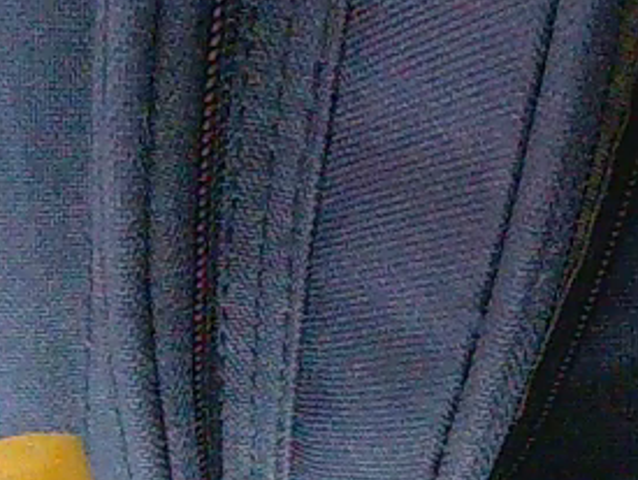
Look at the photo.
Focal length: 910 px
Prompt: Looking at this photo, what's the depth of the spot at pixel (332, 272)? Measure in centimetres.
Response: Its depth is about 10.2 cm.

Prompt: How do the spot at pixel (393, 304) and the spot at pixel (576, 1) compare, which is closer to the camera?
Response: The spot at pixel (576, 1), I think.

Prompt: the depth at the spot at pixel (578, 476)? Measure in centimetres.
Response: Roughly 10.8 cm from the viewpoint.

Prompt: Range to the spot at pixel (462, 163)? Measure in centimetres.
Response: Roughly 8.9 cm.

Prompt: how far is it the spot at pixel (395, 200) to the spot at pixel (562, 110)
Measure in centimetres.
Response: Around 2.0 cm.

